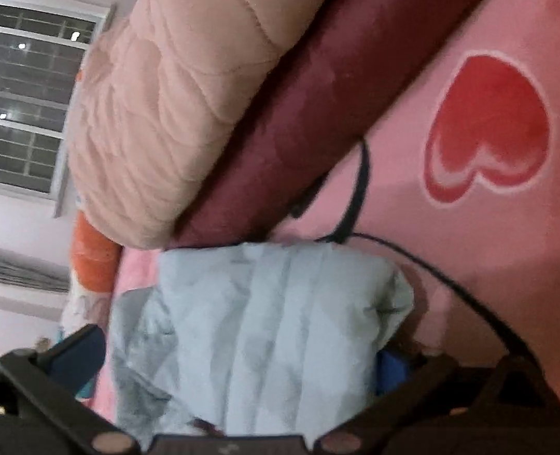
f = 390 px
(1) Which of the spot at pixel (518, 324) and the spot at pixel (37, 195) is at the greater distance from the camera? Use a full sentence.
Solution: Of the pair the spot at pixel (518, 324) and the spot at pixel (37, 195), the one farther out is the spot at pixel (37, 195).
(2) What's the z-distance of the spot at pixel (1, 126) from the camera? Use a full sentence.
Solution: The camera is separated from the spot at pixel (1, 126) by 2027 mm.
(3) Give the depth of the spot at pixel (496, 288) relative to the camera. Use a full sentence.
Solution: Relative to the camera, the spot at pixel (496, 288) sits at a depth of 110 mm.
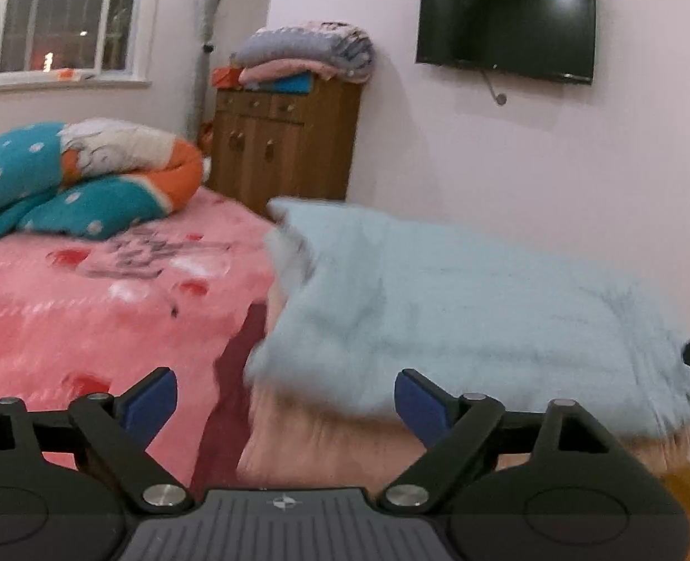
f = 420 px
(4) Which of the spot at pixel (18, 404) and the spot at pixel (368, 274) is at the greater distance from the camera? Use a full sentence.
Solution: Of the pair the spot at pixel (18, 404) and the spot at pixel (368, 274), the one farther out is the spot at pixel (368, 274).
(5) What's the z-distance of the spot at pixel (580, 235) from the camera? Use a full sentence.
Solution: The camera is separated from the spot at pixel (580, 235) by 1111 mm.
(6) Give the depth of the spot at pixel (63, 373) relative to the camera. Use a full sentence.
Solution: Relative to the camera, the spot at pixel (63, 373) sits at a depth of 378 mm.
